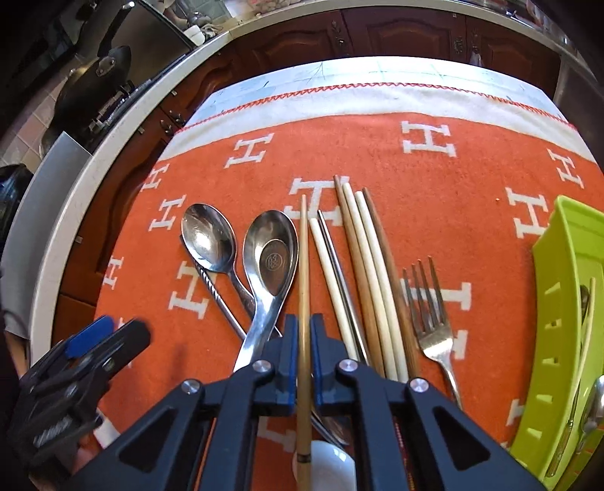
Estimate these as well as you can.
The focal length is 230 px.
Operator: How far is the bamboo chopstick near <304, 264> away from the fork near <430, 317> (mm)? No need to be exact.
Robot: 81
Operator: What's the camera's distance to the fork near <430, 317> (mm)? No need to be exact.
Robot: 111
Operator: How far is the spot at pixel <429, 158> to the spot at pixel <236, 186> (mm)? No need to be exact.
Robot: 169
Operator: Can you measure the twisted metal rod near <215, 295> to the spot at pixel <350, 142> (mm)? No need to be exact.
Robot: 165
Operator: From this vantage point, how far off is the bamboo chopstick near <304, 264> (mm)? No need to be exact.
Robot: 140
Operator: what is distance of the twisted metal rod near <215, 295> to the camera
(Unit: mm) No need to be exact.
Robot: 158
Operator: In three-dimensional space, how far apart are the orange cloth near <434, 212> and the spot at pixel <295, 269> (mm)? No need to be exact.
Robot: 100
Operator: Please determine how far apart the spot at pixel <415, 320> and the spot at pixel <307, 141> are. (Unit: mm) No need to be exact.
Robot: 175
